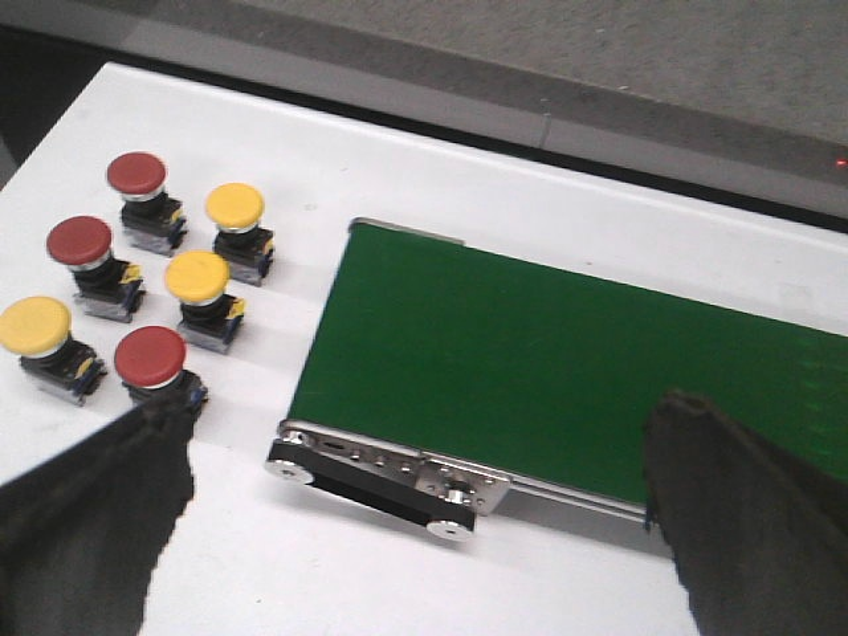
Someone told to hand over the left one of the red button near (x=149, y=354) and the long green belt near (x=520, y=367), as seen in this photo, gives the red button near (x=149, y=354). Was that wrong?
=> no
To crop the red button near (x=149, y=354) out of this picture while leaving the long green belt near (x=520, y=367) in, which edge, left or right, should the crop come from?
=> left
